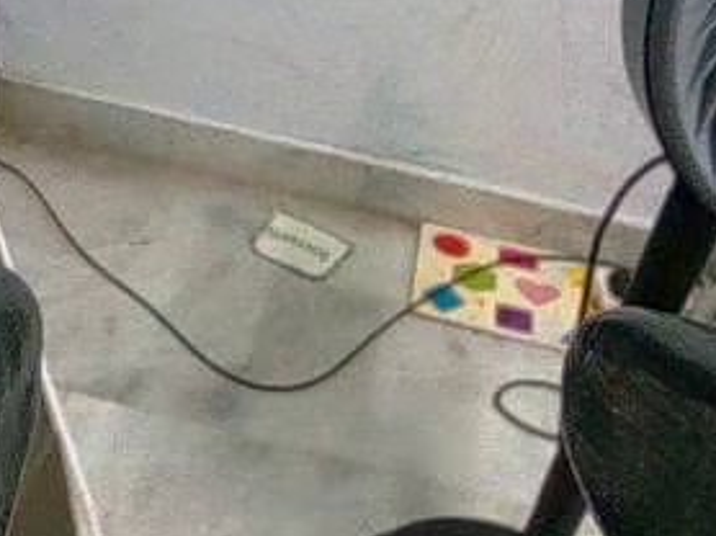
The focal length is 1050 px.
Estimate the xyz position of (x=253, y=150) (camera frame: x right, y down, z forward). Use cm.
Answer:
(-14.8, -16.2, 144.5)

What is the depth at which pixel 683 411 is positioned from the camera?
0.276ft

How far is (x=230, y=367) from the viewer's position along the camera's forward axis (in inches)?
46.59

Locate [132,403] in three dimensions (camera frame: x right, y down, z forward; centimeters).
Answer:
(-24.5, 14.7, 110.7)

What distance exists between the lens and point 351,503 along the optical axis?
1.071 metres

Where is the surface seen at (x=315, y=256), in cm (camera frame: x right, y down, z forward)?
(-6.0, -1.4, 137.8)

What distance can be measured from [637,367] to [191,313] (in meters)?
1.171

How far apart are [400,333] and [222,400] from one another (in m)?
0.261

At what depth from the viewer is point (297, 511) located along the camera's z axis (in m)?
1.048

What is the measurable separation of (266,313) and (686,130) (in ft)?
2.652

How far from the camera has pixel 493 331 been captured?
4.383ft

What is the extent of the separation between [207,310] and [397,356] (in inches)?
9.25

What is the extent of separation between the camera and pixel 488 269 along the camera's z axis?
4.710ft

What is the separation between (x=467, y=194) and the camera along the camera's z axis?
4.804 feet

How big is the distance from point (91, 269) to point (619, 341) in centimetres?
121.1

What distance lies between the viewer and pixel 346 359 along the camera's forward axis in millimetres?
1239

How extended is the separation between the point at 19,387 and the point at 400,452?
3.520 feet

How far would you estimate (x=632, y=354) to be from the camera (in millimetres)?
95
